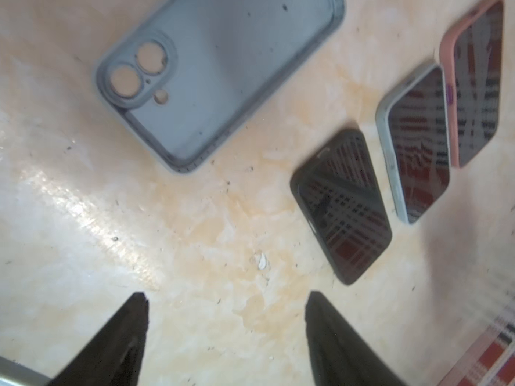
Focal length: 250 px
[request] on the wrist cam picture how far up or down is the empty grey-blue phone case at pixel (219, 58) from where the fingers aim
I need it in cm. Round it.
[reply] Just 8 centimeters up.
